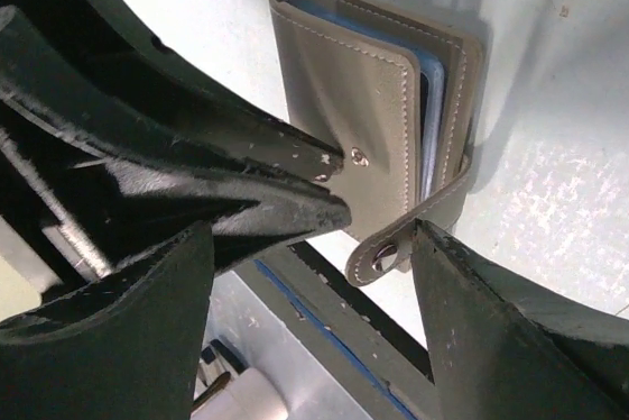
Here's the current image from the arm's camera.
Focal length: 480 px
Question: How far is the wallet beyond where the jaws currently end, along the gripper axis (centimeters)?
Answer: I'd say 3.3 cm.

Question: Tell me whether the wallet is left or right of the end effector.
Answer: Easy: right.

